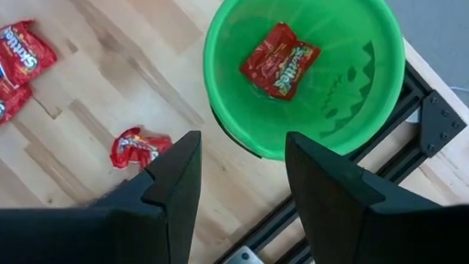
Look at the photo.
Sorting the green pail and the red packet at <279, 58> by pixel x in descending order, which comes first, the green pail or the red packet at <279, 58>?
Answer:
the green pail
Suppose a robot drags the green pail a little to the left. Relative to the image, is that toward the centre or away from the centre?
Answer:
toward the centre
